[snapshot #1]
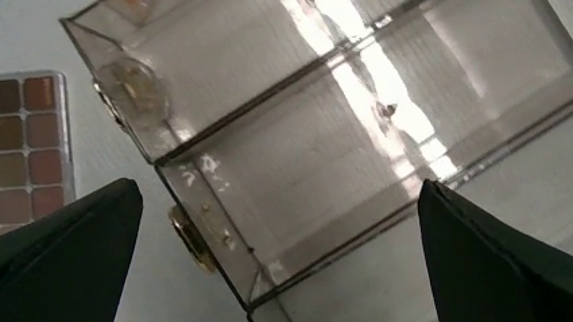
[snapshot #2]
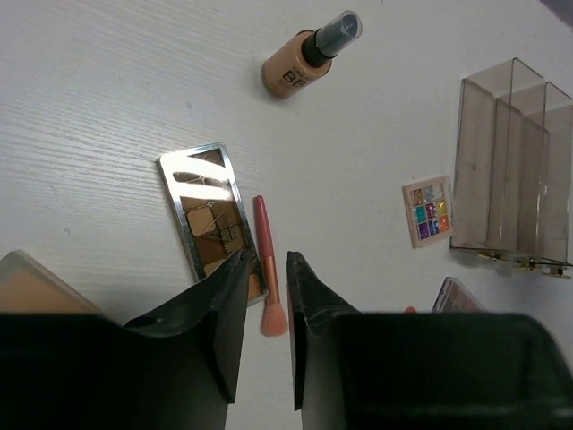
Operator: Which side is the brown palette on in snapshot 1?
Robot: left
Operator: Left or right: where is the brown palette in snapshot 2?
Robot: left
